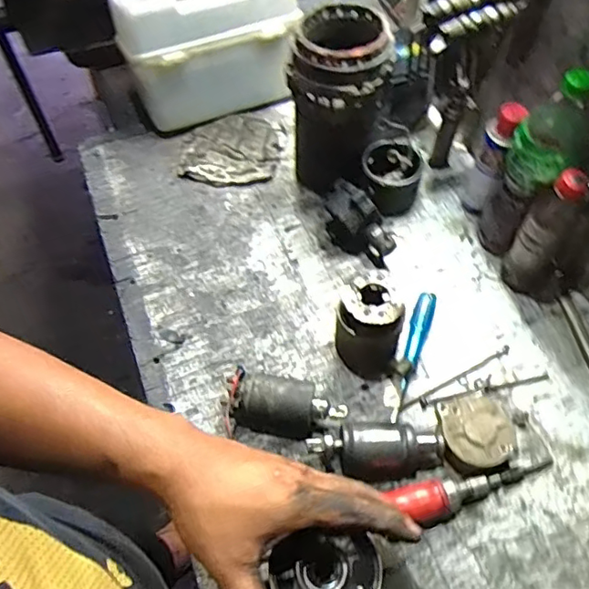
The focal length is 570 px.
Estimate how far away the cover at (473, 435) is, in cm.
64.0
